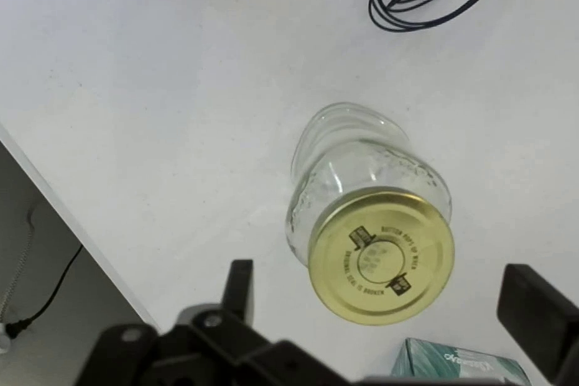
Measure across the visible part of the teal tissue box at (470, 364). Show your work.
Physical span ≈ 11.7 cm
Endpoints: (397, 357), (523, 370)
Span in pixels = √((523 - 397)² + (370 - 357)²) = 127 px
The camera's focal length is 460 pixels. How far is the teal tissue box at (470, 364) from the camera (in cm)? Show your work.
Depth = focal length · physical span / span in pixels = 460 · 11.7 / 127 = 42.4 cm
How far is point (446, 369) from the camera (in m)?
0.41
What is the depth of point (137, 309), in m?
0.45
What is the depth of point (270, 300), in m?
0.43
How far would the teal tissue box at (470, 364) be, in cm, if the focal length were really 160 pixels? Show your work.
Depth = focal length · physical span / span in pixels = 160 · 11.7 / 127 = 14.7 cm
